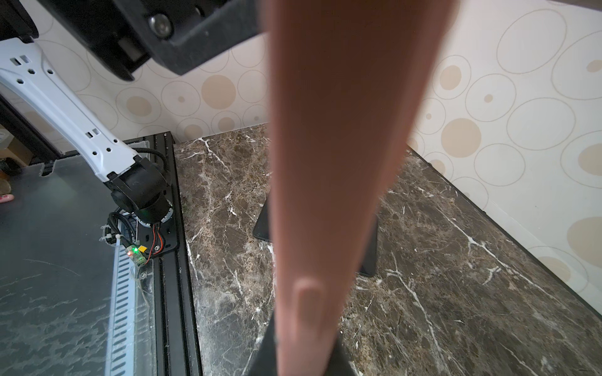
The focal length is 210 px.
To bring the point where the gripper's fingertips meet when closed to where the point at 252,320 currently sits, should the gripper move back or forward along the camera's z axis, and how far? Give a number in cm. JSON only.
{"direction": "forward", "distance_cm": 28.0}

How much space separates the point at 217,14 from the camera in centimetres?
6.4

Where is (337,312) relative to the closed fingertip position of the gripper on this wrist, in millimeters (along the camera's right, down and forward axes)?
(9, -26, -51)

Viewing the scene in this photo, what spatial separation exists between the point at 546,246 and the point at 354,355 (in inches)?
20.61

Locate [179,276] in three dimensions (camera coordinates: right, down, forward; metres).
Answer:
(-0.240, 0.167, 0.415)

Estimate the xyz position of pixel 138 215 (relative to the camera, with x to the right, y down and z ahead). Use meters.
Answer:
(-0.334, 0.056, 0.433)

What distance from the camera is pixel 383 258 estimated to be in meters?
0.461

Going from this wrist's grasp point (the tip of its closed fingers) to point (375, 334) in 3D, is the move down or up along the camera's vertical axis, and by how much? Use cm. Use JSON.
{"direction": "down", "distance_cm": 19.6}

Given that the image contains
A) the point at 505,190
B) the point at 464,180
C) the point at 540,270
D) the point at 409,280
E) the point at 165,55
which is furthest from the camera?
the point at 464,180

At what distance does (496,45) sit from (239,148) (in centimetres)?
68.9

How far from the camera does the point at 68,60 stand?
0.490m

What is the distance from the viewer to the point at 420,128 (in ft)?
2.306

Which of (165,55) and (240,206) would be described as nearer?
(165,55)

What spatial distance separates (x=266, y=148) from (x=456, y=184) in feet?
1.940

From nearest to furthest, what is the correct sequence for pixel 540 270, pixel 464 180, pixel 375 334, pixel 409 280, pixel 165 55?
pixel 165 55, pixel 375 334, pixel 409 280, pixel 540 270, pixel 464 180

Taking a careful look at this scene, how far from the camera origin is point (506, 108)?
19.47 inches

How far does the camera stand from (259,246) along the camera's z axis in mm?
460

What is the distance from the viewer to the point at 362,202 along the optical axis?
3.4 centimetres

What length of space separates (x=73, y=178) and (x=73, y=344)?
0.395 m

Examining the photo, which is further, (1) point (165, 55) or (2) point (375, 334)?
(2) point (375, 334)

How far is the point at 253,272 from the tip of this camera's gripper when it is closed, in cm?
36.3

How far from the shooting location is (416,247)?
483 mm

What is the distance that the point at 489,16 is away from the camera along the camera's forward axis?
0.477 m

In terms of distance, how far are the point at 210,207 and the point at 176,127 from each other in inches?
13.43

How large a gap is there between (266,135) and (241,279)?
438mm

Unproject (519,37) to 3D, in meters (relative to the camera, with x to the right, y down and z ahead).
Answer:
(0.462, -0.295, 0.445)

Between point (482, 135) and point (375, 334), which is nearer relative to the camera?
point (375, 334)
